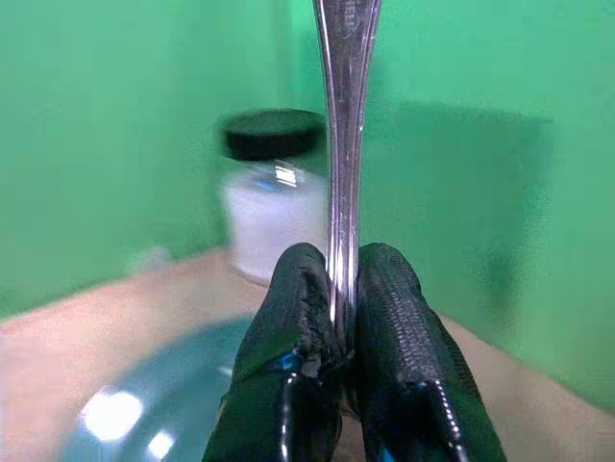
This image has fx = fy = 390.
Input: Which of these two is further from the camera: the spot at pixel x=479, y=341, the spot at pixel x=67, y=304?
Output: The spot at pixel x=67, y=304
Input: How far is the spot at pixel x=479, y=341 away from the spot at pixel x=67, y=304?
Output: 381 mm
Input: Give me the direct distance from the spot at pixel x=271, y=244 to the spot at pixel x=25, y=393.
Output: 224 mm
Input: Is the spot at pixel x=351, y=40 more remote from the camera than the spot at pixel x=271, y=244? Return a boolean.
Output: False
Input: Say how much deeper the spot at pixel x=25, y=393 sits than the spot at pixel x=354, y=218.
Output: 205 mm
Input: Estimate the distance between the camera and the spot at pixel x=134, y=333.
Output: 342 mm
Input: distance between the spot at pixel x=351, y=40 and the spot at pixel x=134, y=333?
Output: 333 mm
